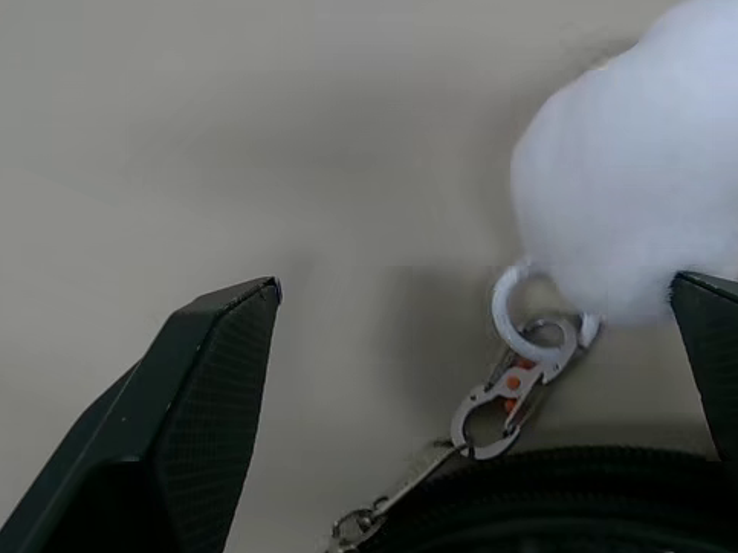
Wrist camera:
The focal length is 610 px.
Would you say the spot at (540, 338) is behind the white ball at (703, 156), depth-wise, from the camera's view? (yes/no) yes
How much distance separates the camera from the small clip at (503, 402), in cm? 11.9 cm
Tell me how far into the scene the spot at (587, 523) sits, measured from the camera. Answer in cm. 9.5 cm
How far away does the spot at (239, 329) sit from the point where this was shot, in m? 0.086 m
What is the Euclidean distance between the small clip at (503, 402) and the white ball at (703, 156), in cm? 5.9 cm
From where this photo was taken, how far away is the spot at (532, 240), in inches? 4.3 in
